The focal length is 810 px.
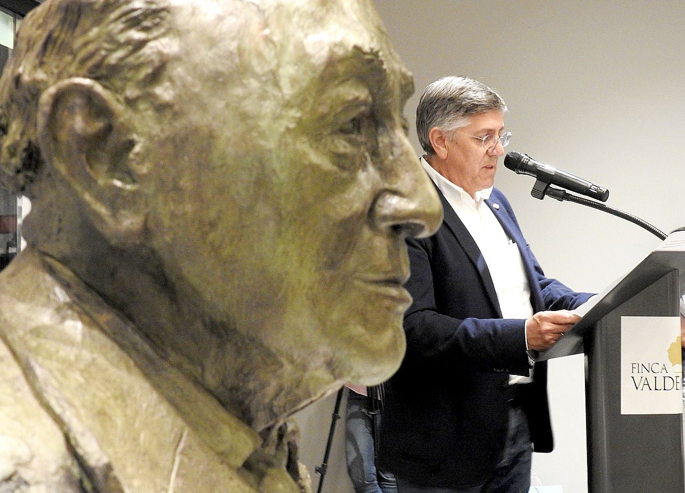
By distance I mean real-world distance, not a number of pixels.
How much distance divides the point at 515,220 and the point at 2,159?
174 cm

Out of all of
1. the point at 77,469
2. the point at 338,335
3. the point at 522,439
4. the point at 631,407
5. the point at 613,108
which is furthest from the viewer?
the point at 613,108

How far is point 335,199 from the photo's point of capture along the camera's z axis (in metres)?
0.72

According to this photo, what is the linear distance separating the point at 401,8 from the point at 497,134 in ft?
5.32

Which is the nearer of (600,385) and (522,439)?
(600,385)

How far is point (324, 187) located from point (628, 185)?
9.66 ft

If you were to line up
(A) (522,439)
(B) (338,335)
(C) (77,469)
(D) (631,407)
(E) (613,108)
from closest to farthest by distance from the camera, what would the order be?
(C) (77,469), (B) (338,335), (D) (631,407), (A) (522,439), (E) (613,108)

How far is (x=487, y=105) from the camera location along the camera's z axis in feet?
6.99

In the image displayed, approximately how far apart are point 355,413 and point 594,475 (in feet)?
7.42

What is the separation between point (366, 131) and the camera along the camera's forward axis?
75 cm

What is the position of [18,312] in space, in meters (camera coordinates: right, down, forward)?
(-0.28, 0.06, 0.69)

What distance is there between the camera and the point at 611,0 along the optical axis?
11.3 feet

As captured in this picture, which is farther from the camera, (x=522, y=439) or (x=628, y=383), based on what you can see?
(x=522, y=439)

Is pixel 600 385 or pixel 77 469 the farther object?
pixel 600 385

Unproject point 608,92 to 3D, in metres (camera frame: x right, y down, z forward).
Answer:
(1.12, -0.65, 3.43)

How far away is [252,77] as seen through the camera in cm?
69

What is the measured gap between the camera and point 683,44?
11.1 feet

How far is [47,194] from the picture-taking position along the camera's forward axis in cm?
74

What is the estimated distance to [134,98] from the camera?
2.26ft

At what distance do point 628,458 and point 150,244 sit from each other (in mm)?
1017

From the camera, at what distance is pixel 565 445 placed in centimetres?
348

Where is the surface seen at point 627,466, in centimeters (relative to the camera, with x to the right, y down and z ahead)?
(49, 38, 140)

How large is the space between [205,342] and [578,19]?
3.12 m
